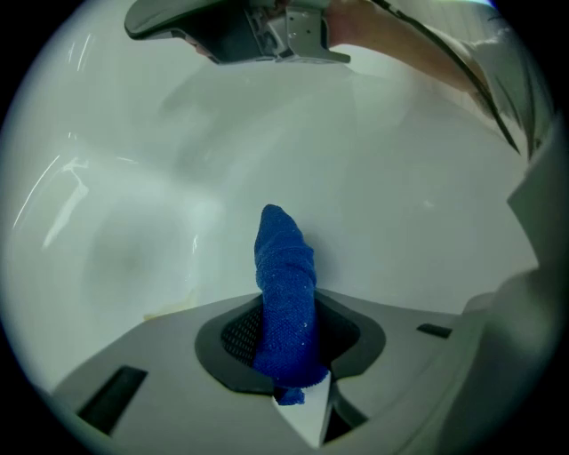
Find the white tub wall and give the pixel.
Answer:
(133, 223)

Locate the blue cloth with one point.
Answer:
(284, 293)

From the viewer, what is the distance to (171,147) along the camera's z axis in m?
0.202
